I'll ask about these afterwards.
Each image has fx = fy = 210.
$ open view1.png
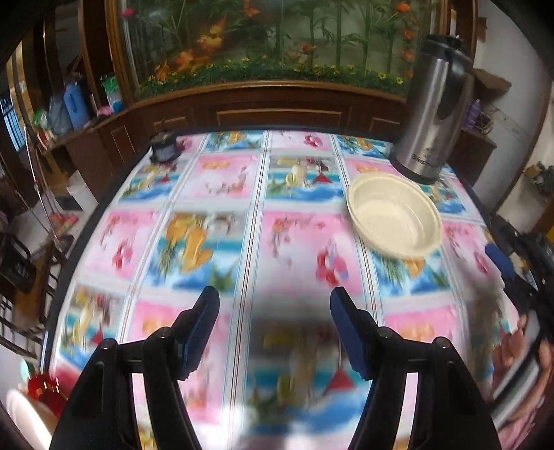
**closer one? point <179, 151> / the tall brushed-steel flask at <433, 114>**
tall brushed-steel flask at <433, 114>

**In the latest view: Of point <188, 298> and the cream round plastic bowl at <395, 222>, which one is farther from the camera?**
cream round plastic bowl at <395, 222>

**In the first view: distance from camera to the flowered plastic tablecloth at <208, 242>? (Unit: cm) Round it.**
27

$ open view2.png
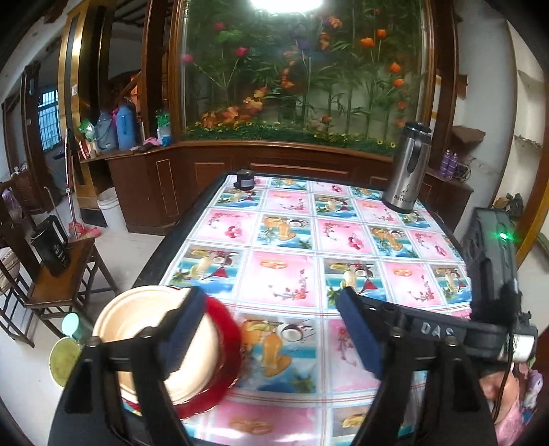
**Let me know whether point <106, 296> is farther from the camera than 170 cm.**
nope

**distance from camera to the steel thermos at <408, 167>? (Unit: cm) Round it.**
52

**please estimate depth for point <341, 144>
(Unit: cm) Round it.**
129

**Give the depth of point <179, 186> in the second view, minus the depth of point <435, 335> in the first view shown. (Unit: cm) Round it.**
130

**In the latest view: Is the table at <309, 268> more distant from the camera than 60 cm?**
nope

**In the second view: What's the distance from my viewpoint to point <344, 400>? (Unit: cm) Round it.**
20

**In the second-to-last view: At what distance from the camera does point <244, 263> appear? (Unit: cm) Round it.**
25

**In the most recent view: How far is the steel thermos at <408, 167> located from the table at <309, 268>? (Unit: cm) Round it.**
44

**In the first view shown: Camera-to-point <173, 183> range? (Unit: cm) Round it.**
34

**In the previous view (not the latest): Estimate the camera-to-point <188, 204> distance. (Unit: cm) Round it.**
31

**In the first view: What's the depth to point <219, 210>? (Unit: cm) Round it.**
30

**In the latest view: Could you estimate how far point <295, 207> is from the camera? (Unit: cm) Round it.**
59

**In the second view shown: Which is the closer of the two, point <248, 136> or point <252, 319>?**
point <252, 319>

